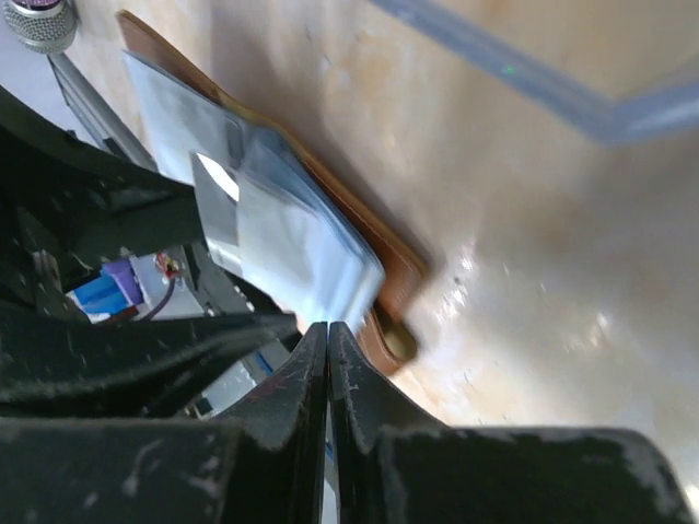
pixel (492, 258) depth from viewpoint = 127 mm
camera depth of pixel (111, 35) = 336 mm
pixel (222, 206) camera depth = 183 mm
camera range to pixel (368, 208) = 164 mm
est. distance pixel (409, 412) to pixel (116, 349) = 92 mm
